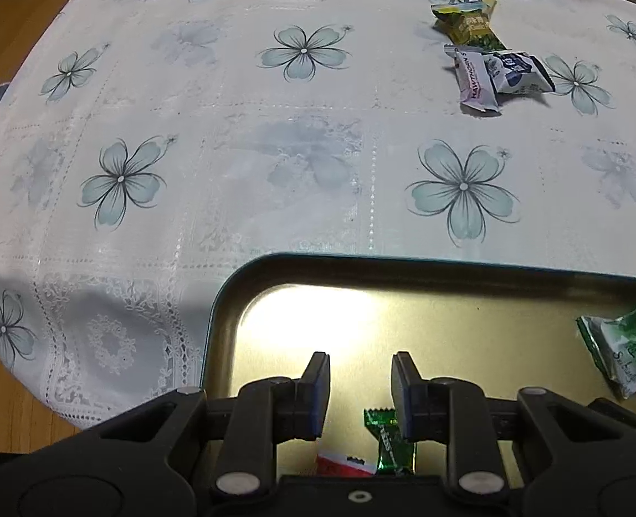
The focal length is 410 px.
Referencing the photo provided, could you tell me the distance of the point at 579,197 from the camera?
26.1 cm

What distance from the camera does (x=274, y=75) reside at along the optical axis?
316 mm

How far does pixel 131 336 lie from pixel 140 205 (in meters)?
0.093

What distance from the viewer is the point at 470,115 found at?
290mm

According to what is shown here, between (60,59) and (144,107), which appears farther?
(60,59)

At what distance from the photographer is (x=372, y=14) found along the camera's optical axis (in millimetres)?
341

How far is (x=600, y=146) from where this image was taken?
27.8cm

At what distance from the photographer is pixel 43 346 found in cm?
28.6

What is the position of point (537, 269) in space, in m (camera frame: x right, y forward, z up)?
(0.121, 0.207, -0.006)

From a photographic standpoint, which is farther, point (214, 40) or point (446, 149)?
point (214, 40)

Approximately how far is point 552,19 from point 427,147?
25.8 centimetres

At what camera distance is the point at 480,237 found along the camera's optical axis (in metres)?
0.254

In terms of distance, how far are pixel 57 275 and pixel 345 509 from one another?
0.953ft

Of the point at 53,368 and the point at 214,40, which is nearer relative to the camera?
the point at 53,368

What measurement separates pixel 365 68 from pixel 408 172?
10.7cm

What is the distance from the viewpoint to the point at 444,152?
27.8 centimetres

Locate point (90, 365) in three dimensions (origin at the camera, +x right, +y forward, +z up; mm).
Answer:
(-180, 281, -81)

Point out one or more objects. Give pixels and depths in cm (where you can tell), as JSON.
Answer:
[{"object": "small green candy", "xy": [394, 444]}, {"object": "flowered tablecloth", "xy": [302, 170], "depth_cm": 28.0}]
